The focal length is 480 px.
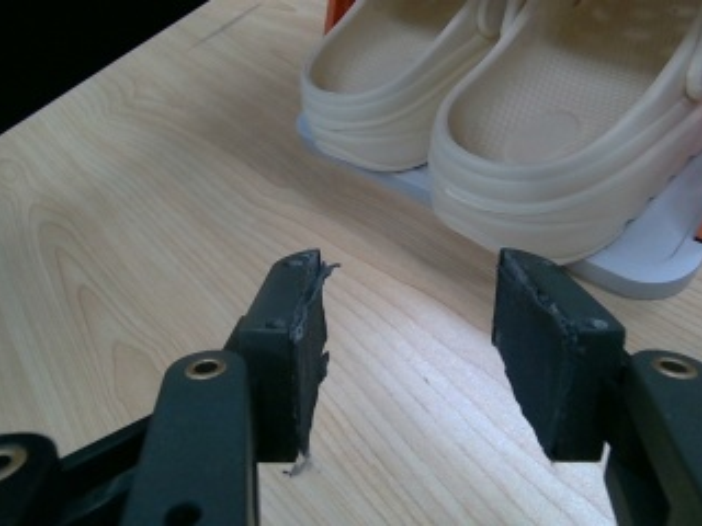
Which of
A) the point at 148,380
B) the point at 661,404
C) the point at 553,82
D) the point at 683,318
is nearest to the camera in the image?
the point at 661,404

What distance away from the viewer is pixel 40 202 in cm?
36.6

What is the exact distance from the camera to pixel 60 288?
300 mm

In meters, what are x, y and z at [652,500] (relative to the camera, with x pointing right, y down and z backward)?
(0.040, 0.032, -0.061)

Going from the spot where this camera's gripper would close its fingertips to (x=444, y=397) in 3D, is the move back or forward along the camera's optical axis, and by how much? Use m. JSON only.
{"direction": "forward", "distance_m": 0.079}

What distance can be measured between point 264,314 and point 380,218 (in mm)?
185

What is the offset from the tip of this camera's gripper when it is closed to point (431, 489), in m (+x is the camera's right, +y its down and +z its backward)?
(0.016, 0.077, -0.061)

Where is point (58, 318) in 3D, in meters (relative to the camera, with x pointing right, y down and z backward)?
(-0.170, 0.033, -0.284)

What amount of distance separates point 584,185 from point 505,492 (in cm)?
11.2

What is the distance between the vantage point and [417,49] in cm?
27.4

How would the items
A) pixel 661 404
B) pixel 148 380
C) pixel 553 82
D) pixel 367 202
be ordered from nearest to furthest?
pixel 661 404, pixel 553 82, pixel 148 380, pixel 367 202

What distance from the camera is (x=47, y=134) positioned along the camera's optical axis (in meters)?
0.428

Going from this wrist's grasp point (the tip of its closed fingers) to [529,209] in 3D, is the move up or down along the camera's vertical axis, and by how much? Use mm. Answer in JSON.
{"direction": "up", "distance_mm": 26}

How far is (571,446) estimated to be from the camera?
0.249 ft

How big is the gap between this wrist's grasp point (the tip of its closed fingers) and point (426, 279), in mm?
117

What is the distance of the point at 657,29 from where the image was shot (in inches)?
9.14

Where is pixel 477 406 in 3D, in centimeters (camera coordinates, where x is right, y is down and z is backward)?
(5.0, 5.7, -18.5)

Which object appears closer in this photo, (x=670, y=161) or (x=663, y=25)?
(x=670, y=161)

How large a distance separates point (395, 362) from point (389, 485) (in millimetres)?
50

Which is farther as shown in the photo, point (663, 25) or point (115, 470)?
point (663, 25)

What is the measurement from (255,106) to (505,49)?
0.685ft

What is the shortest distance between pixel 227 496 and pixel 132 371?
0.723ft

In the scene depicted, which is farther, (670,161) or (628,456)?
(670,161)

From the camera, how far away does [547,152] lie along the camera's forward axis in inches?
7.75

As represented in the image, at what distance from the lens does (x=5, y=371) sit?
0.272 metres

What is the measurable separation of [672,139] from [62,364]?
0.309 metres

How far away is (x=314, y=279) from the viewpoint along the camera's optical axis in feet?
0.306
